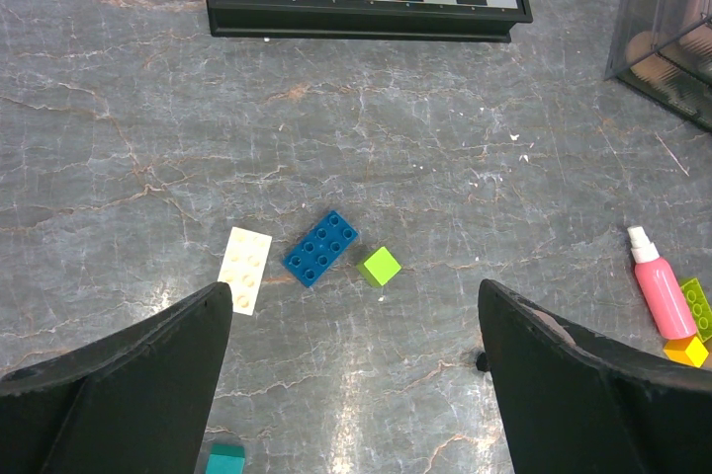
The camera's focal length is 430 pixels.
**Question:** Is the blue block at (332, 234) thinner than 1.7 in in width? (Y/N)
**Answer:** Y.

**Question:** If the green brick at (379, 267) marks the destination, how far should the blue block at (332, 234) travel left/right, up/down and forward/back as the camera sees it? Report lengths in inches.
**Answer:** 1.5 in to the right, 1.1 in down and 0.3 in back.

